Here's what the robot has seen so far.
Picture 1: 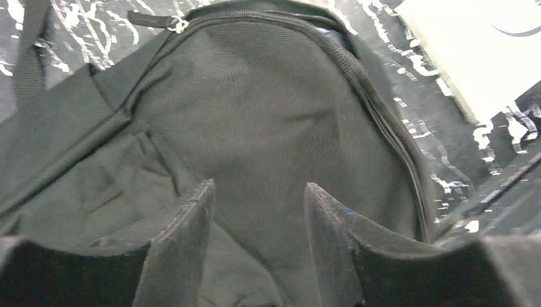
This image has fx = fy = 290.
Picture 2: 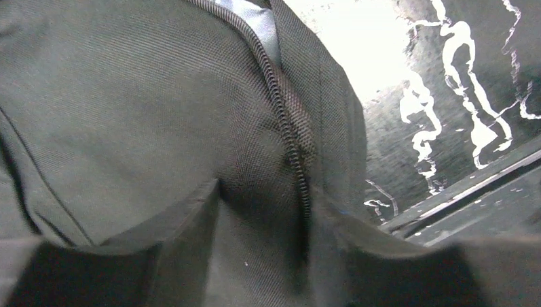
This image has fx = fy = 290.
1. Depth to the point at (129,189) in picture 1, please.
27.9 centimeters
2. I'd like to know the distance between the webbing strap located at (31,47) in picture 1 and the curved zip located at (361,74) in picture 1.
31.9 centimeters
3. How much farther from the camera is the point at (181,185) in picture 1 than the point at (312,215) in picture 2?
16.8 centimeters
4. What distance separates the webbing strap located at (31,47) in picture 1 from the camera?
27.7 centimeters
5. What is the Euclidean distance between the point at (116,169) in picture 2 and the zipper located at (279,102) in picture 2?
10.6 centimeters
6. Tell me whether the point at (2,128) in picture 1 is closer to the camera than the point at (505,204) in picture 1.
yes
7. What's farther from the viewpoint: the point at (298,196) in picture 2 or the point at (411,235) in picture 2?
the point at (411,235) in picture 2
